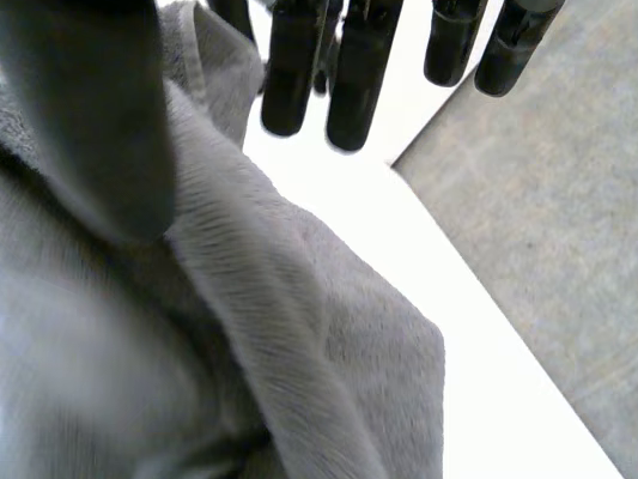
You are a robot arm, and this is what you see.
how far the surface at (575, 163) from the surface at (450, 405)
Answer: 47.7 cm.
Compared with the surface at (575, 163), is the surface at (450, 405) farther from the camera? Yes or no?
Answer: No.
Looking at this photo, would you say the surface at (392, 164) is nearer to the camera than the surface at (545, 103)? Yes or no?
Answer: No.
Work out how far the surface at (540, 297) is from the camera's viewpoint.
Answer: 71.4 cm.
